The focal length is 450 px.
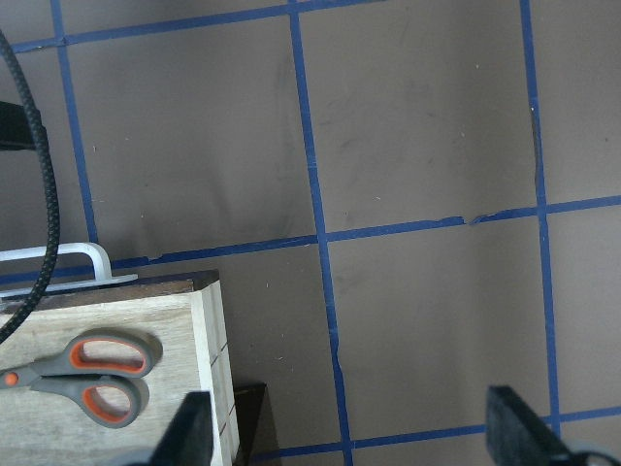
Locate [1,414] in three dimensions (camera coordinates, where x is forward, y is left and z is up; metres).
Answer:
(0.378, 0.262, -0.152)

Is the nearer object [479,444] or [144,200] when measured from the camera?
[144,200]

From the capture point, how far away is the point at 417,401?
0.51m

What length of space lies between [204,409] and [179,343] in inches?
9.98

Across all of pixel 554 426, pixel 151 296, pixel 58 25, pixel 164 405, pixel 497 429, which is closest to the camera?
pixel 497 429

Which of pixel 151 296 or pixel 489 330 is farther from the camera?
pixel 489 330

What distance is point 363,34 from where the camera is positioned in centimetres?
46.3

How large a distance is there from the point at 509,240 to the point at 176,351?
0.36 meters

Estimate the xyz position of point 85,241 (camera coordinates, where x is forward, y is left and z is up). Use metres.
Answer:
(0.487, 0.244, -0.007)

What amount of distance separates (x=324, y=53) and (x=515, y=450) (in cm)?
42.3

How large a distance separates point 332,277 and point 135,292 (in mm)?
234

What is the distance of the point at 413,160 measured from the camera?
1.566 ft

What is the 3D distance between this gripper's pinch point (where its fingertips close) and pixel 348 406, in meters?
0.37

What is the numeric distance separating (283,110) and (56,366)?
316 mm

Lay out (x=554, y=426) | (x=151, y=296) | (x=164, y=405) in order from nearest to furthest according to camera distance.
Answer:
(x=151, y=296) → (x=164, y=405) → (x=554, y=426)

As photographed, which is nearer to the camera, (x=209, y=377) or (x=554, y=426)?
(x=209, y=377)

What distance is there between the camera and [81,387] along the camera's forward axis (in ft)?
1.20

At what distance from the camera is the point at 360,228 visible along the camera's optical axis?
48.5 cm

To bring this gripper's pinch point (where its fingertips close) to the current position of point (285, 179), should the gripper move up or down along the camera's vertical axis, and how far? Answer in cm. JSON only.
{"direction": "up", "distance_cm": 11.7}

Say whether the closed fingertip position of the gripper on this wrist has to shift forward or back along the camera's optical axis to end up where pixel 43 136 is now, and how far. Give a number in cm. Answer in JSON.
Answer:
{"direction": "forward", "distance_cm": 14.3}

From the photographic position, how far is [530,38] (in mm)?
464

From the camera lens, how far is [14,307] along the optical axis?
0.31 m

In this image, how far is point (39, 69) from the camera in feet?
1.53

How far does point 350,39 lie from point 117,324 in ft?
1.16

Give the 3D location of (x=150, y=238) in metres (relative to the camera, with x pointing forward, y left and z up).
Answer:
(0.486, 0.173, -0.004)

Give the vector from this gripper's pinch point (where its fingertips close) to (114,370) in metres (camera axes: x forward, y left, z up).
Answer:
(0.204, 0.173, -0.052)

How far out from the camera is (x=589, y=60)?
1.530ft
